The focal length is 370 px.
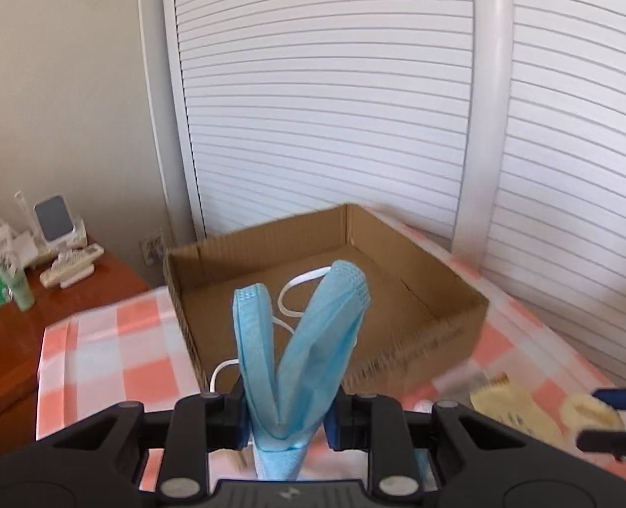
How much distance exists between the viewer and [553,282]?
1.469 feet

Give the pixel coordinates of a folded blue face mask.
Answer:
[301,349]

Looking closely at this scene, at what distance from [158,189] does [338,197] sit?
562 mm

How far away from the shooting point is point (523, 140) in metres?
0.406

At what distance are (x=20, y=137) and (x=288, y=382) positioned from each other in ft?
2.908

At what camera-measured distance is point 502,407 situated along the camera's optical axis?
0.919 ft

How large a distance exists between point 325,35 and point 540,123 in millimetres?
372

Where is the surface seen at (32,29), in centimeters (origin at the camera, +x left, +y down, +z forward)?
(61.2, -53.7, 53.9)

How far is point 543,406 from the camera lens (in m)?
0.288

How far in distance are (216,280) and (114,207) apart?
2.042 feet

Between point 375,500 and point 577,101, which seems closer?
point 375,500

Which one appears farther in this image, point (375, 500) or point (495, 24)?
point (495, 24)

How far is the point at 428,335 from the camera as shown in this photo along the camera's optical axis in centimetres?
27.4

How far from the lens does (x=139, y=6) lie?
0.716 m

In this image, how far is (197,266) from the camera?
1.407 feet

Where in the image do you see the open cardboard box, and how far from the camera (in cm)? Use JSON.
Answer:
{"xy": [433, 299], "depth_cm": 38.4}

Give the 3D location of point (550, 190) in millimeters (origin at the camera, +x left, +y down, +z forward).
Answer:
(-309, -89, 407)

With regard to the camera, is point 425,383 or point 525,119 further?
point 525,119

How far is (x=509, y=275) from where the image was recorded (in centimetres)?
49.4
